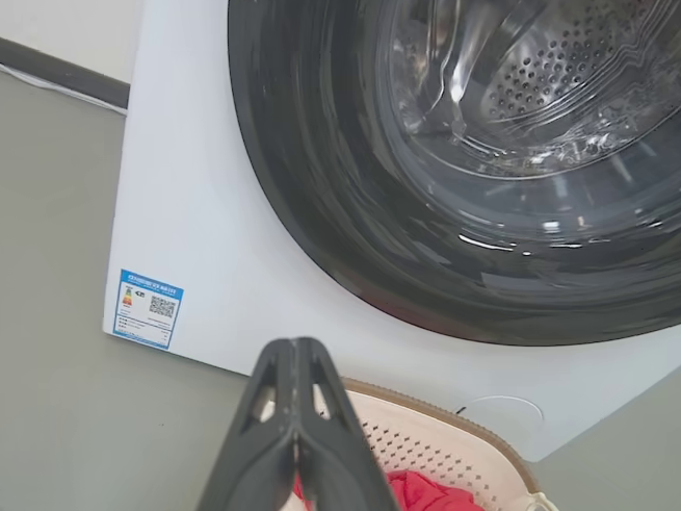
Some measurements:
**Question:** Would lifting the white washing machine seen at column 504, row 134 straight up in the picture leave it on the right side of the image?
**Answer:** yes

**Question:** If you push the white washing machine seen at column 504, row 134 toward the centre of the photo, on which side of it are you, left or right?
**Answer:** right

